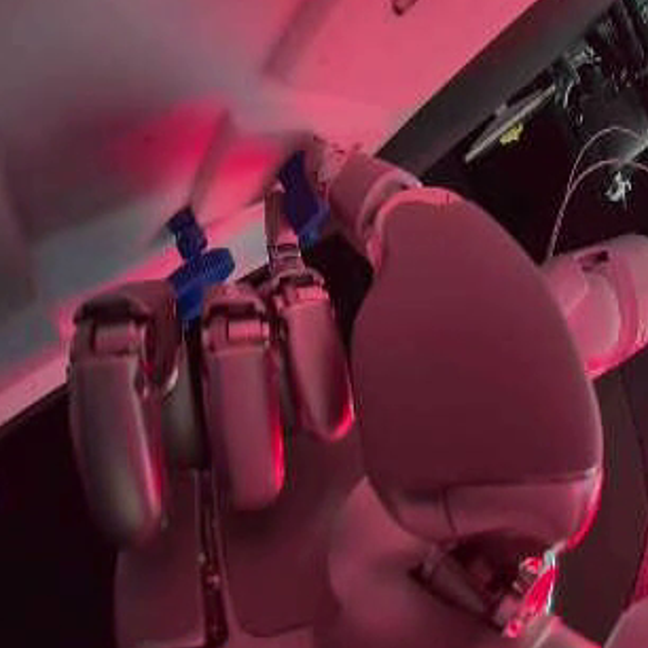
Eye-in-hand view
What distance separates the spot at pixel [452, 47] from the camera? Give it in mm. Return JSON. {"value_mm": 111}
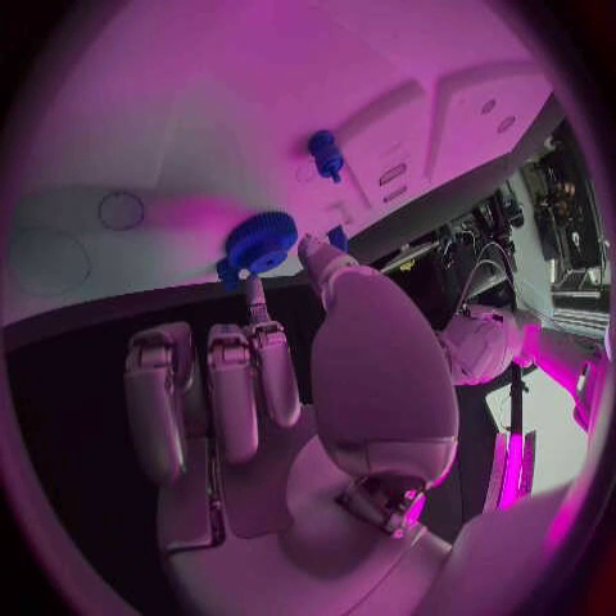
What distance separates the blue peg near [325, 153] from the camera? Give it in mm. Return JSON. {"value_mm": 70}
